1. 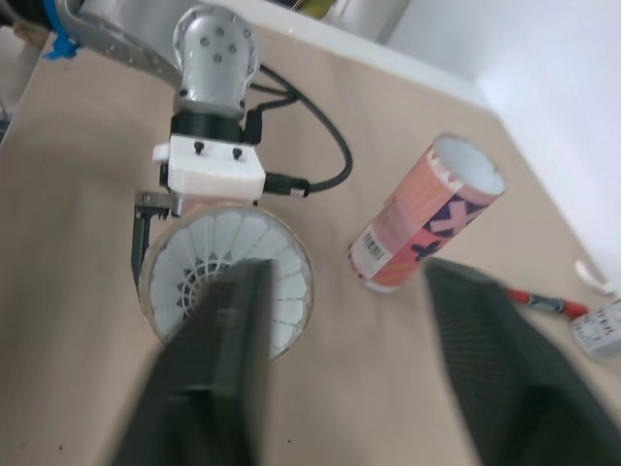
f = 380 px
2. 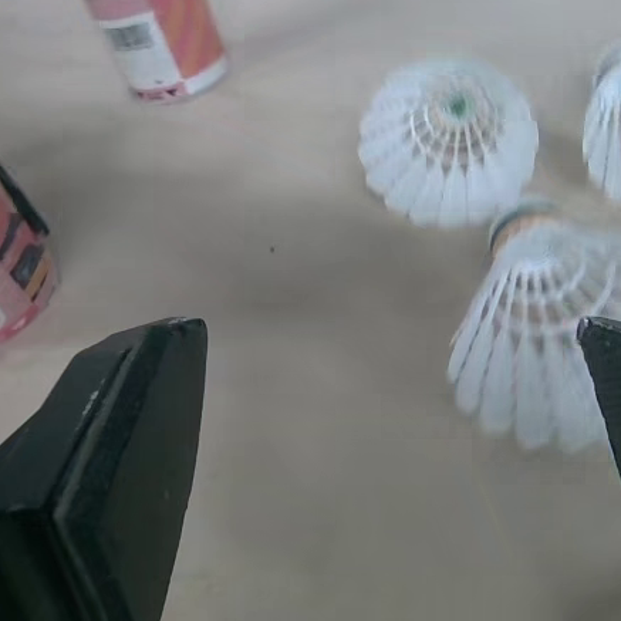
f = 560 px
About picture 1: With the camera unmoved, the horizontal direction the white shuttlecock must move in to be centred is right.
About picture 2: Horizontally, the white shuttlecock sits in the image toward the right.
